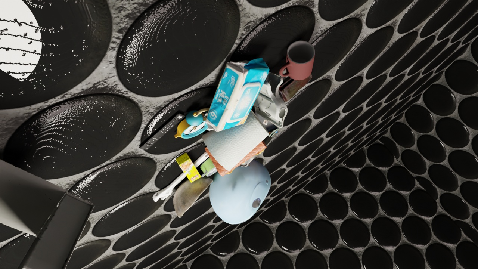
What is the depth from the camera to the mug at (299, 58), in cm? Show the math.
Edge pixels: (303, 40), (293, 79)
Real size across the line of sight ≈ 10.9 cm
Size in pixels = √((303 - 293)² + (79 - 40)²) = 40 px
Focal length ≈ 340 px
Distance from the camera = focal length × real size / size in pixels = 340 × 10.9 / 40 = 92.7 cm
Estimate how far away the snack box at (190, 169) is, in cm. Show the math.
Edge pixels: (180, 155), (196, 180)
Real size across the line of sight ≈ 9.7 cm
Size in pixels = √((196 - 180)² + (180 - 155)²) = 30 px
Distance from the camera = focal length × real size / size in pixels = 340 × 9.7 / 30 = 109.9 cm
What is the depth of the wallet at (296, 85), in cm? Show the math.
Edge pixels: (283, 100), (310, 74)
Real size across the line of sight ≈ 12.1 cm
Size in pixels = √((310 - 283)² + (100 - 74)²) = 37 px
Distance from the camera = focal length × real size / size in pixels = 340 × 12.1 / 37 = 111.2 cm
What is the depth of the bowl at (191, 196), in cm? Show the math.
Edge pixels: (209, 177), (177, 215)
Real size across the line of sight ≈ 18.0 cm
Size in pixels = √((209 - 177)² + (215 - 177)²) = 50 px
Distance from the camera = focal length × real size / size in pixels = 340 × 18.0 / 50 = 122.4 cm
